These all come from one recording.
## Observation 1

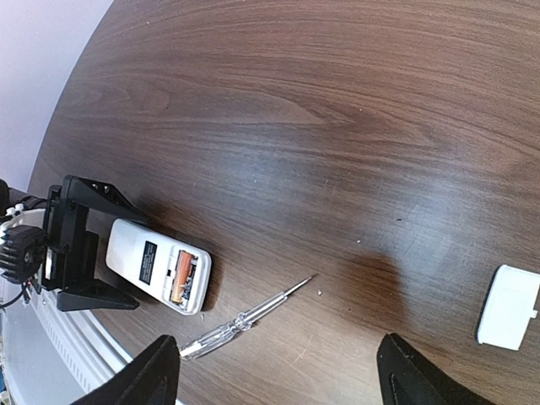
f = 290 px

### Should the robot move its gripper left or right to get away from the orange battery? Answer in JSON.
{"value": "right"}

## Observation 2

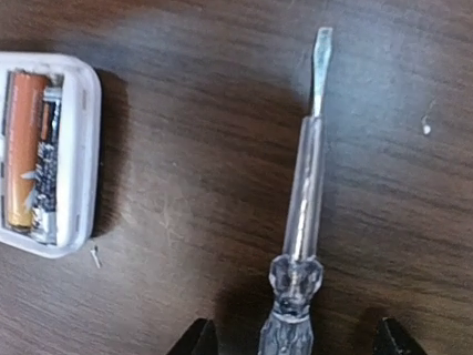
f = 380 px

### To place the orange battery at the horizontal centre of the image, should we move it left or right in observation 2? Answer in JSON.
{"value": "right"}

